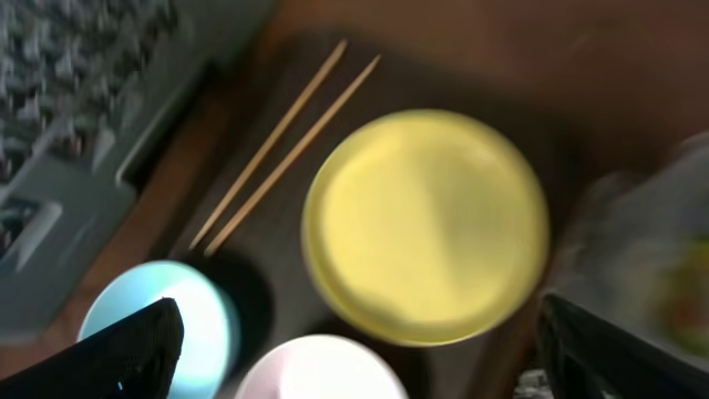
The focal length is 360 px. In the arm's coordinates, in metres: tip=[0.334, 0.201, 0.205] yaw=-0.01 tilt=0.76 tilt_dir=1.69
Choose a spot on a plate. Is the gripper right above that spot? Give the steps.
Plate: pixel (427, 223)
Going straight down, the gripper lands at: (381, 322)
Offset right in the image ≈ 0.039 m
Offset up in the image ≈ 0.080 m
Image right, in the arm's axes = (cos(yaw), sin(yaw)) = (cos(-0.01), sin(-0.01)) = (1.000, -0.010)
Image up, in the arm's axes = (-sin(yaw), cos(yaw)) = (0.010, 1.000)
Move = offset right × image right + offset up × image up = 0.039 × (1.000, -0.010) + 0.080 × (0.010, 1.000) = (0.040, 0.080) m
New position = tip + move = (0.334, 0.201) + (0.040, 0.080) = (0.374, 0.281) m
Length of the move = √(0.040² + 0.080²) = 0.089 m
Lined up (within 0.02 m)? 0.089 ≥ 0.02, so no
